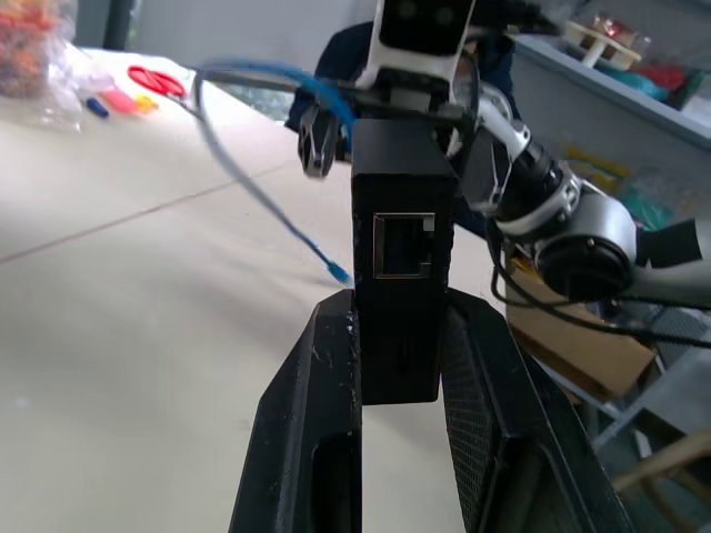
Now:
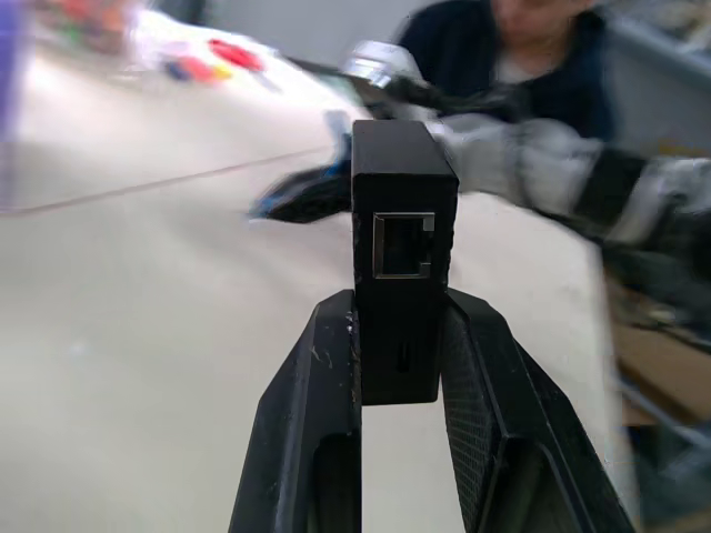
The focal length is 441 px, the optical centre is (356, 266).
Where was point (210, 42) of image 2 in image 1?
[130, 70]
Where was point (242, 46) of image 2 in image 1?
[164, 71]
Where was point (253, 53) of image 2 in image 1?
[176, 79]
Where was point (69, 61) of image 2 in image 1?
out of view
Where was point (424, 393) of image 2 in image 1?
on the gripper
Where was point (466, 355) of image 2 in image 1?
on the gripper
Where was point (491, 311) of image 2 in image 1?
on the gripper
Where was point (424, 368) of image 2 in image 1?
on the gripper
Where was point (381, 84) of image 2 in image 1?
moved
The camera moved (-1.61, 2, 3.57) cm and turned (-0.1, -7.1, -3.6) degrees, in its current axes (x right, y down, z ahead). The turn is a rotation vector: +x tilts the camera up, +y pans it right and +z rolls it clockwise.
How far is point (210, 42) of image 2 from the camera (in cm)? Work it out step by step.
Same point in image 1: (130, 70)
Lens distortion: small
Corrected for the turn = (130, 70) rotated by (0.1, 7.1, 3.6) degrees = (207, 68)
Shift in y = 68 - 42 = 26 px
Pixels from centre = 68 - 266 = -198 px
Depth = (focal length · move down - pixels from centre · move ahead) / shift = (441 · 2 - (-198) · 3.57) / 26 = (882 - (-706.86)) / 26 = 1588.86 / 26 = 61.1 cm
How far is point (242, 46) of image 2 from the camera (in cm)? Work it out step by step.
Same point in image 1: (164, 71)
Lens distortion: small
Corrected for the turn = (164, 71) rotated by (0.1, 7.1, 3.6) degrees = (238, 69)
Shift in y = 69 - 46 = 23 px
Pixels from centre = 69 - 266 = -197 px
Depth = (focal length · move down - pixels from centre · move ahead) / shift = (441 · 2 - (-197) · 3.57) / 23 = (882 - (-703.29)) / 23 = 1585.29 / 23 = 68.9 cm
